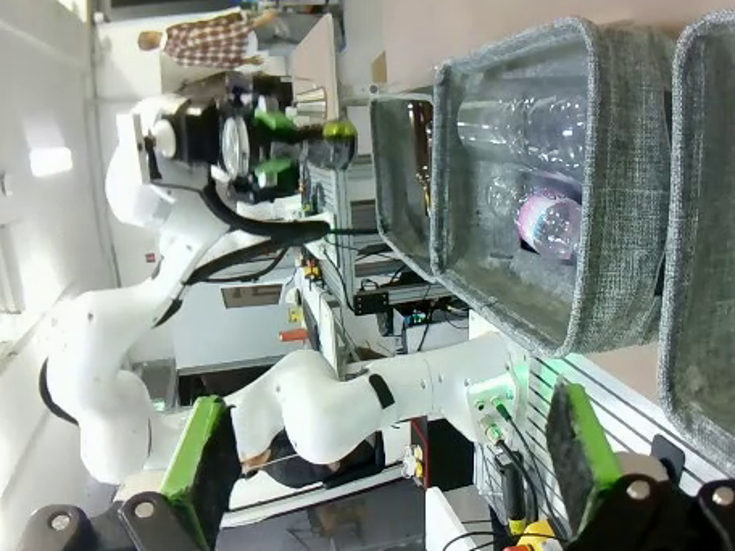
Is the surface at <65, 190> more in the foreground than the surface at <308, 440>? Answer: No.
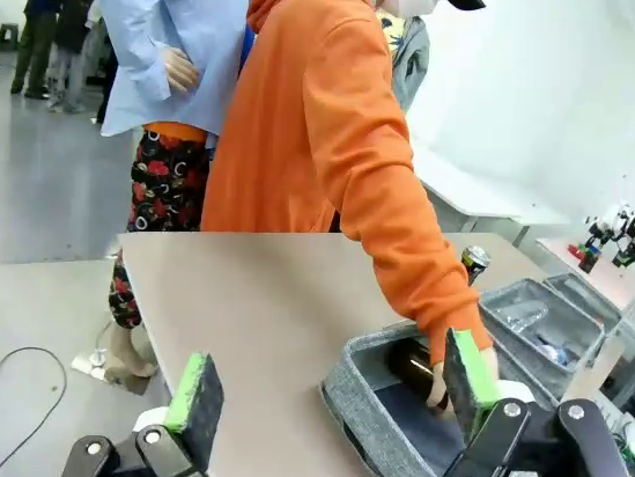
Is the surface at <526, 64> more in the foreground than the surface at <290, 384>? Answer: No.
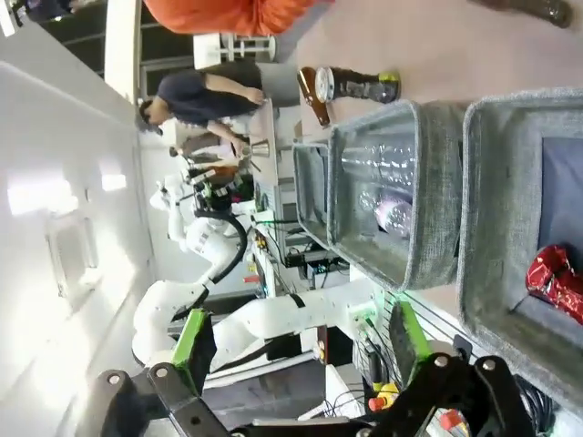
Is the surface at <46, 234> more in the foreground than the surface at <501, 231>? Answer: No.
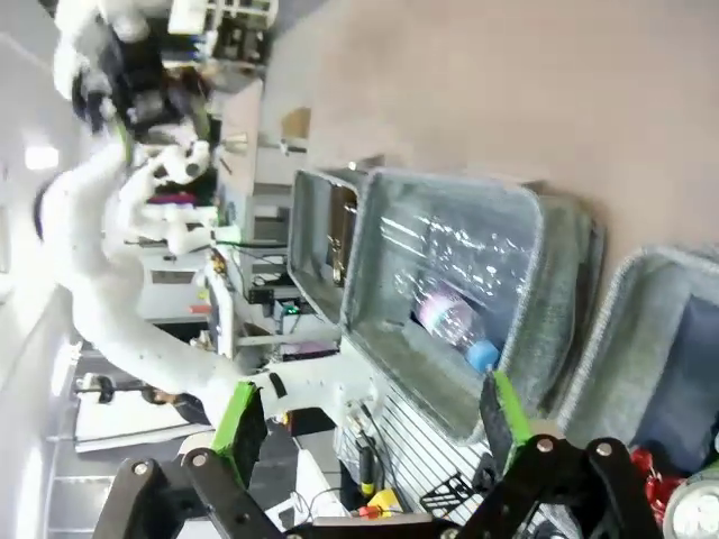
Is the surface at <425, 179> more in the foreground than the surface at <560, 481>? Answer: No.
